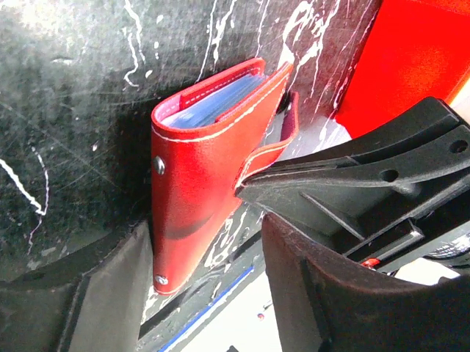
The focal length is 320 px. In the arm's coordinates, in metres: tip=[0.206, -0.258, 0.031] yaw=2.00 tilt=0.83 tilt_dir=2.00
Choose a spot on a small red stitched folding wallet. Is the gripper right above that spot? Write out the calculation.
Small red stitched folding wallet: at (209, 155)
Spot straight below the gripper: (206, 216)
Error right in the image: about -0.004 m
Error up in the image: about 0.048 m
Image right, in the arm's axes = (cos(yaw), sin(yaw)) = (cos(2.00), sin(2.00)) = (-0.416, 0.909)
Image up, in the arm's axes = (-sin(yaw), cos(yaw)) = (-0.909, -0.416)
Move = error right * image right + error up * image up = -0.004 * (-0.416, 0.909) + 0.048 * (-0.909, -0.416) = (-0.042, -0.024) m
Goal = tip + move = (0.206, -0.258) + (-0.042, -0.024) = (0.164, -0.282) m
Length of the move = sqrt((-0.042)^2 + (-0.024)^2) = 0.048 m
Lined up (within 0.02 m)? 0.048 >= 0.02, so no
